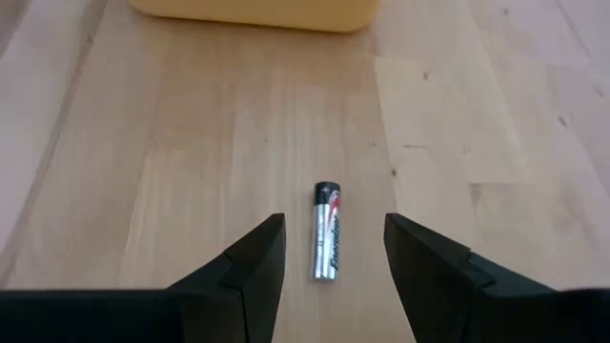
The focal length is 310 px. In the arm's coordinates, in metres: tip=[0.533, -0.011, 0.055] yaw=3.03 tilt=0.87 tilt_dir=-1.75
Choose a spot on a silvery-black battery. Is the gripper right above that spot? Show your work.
Silvery-black battery: pixel (327, 195)
Where the gripper would land: (319, 258)
Gap right in the picture ~ 0.004 m
Gap up in the picture ~ 0.033 m
Picture right, in the arm's axes = (cos(yaw), sin(yaw)) = (cos(3.03), sin(3.03)) = (-0.994, 0.111)
Picture up, in the arm's axes = (-sin(yaw), cos(yaw)) = (-0.111, -0.994)
Move = gap right * picture right + gap up * picture up = 0.004 * (-0.994, 0.111) + 0.033 * (-0.111, -0.994) = (-0.008, -0.032) m
Goal = tip + move = (0.533, -0.011) + (-0.008, -0.032) = (0.525, -0.043) m
Length of the move = sqrt((-0.008)**2 + (-0.032)**2) = 0.033 m
Lined up (within 0.02 m)? 0.033 >= 0.02, so no
